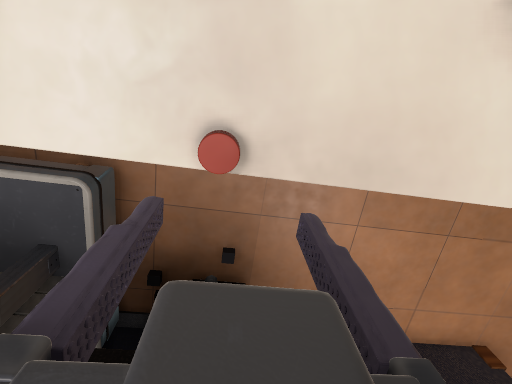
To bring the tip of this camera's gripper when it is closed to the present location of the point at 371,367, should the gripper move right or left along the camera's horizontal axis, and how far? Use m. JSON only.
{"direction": "right", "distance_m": 0.047}

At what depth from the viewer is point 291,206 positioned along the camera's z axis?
1.074m

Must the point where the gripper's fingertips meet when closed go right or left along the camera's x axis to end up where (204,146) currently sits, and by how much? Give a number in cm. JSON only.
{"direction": "left", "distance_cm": 2.6}

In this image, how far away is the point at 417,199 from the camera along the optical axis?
1.095m

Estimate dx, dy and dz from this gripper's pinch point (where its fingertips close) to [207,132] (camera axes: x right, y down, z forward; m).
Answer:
(-0.026, -0.065, 0.063)

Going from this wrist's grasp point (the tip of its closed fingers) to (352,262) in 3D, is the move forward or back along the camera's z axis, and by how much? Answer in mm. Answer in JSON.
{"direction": "back", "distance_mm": 45}

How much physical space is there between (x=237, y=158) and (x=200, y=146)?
0.030 m

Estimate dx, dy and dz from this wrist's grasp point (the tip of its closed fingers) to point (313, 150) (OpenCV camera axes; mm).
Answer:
(64, -52, 73)

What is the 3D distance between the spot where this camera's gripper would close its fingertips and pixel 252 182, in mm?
864

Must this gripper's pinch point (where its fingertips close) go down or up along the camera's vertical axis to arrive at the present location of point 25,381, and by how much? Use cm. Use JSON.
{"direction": "down", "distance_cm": 1.8}

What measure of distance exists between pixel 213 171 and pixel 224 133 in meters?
0.032

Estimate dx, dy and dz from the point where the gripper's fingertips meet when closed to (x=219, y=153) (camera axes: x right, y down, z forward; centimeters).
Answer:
(-1.5, -4.6, 5.3)

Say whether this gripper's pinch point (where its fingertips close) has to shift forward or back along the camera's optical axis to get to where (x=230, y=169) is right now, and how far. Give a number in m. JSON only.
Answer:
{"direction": "forward", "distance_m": 0.059}

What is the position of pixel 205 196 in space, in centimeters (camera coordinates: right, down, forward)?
(-18.9, 1.7, 103.9)

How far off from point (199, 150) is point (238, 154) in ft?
0.101

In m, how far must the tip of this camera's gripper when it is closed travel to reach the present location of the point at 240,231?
0.945

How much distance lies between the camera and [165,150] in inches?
9.19

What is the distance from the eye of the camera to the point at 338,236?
113.5cm

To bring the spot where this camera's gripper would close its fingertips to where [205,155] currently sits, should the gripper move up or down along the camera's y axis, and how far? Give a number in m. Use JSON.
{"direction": "up", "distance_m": 0.045}

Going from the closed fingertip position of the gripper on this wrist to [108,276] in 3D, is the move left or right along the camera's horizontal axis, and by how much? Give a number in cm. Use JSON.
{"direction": "left", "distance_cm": 3.5}
